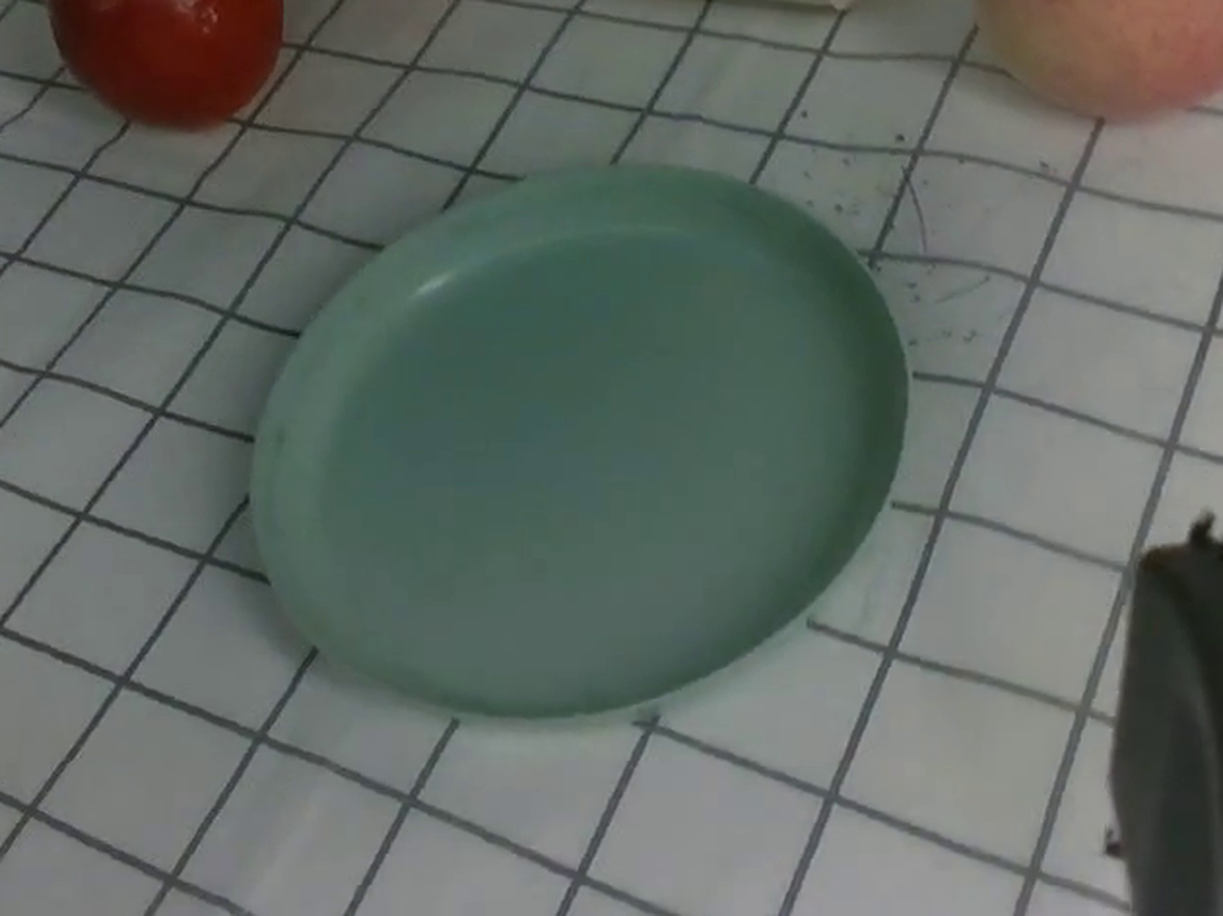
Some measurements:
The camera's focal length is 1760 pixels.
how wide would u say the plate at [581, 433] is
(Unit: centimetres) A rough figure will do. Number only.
19
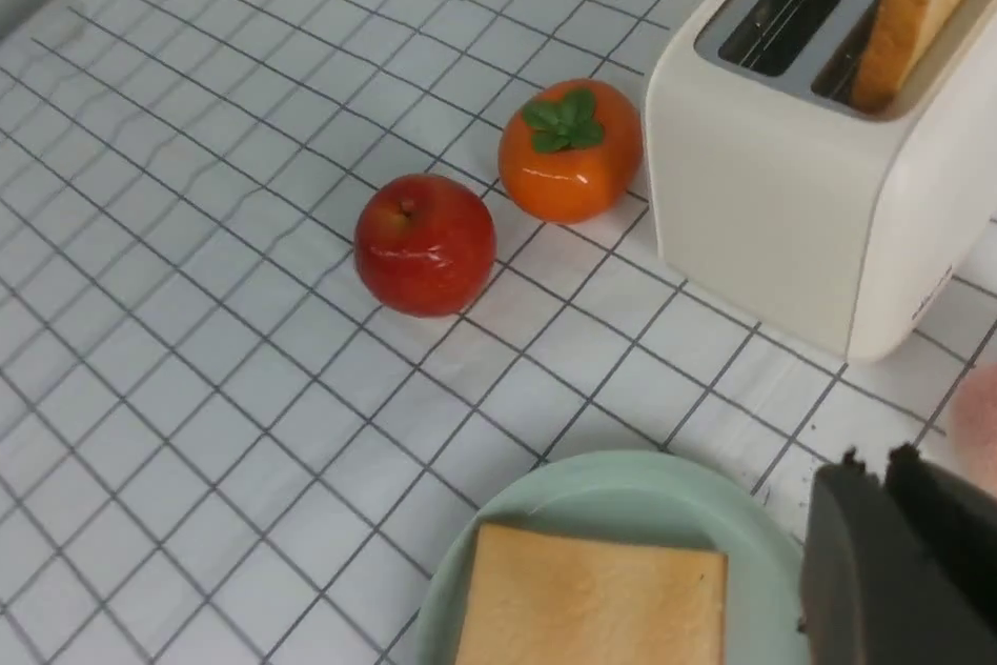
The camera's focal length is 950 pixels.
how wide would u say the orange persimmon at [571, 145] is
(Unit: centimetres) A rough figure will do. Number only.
9
